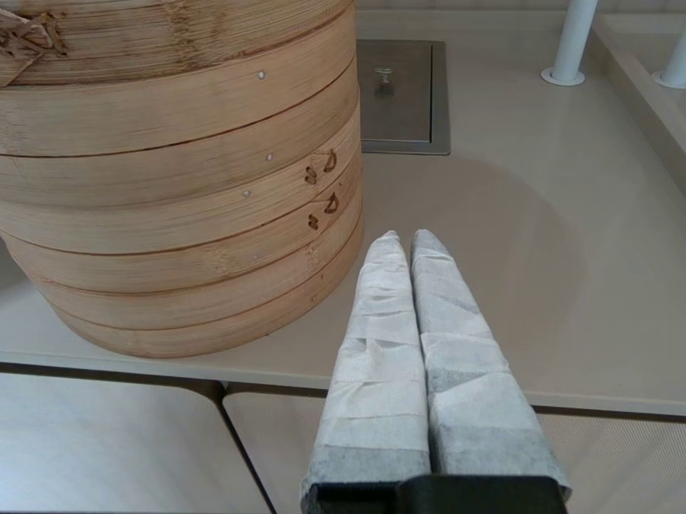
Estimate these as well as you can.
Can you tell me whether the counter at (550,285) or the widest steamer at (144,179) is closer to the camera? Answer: The widest steamer, by the look of it.
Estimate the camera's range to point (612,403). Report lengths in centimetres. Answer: I'd estimate 24.7 centimetres.
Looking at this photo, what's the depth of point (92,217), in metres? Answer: I'd say 0.207 metres.
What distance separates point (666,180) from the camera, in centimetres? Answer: Depth: 36.1 centimetres.
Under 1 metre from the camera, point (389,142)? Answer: Yes.
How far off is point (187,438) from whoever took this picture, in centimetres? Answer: Somewhere near 32.2 centimetres.
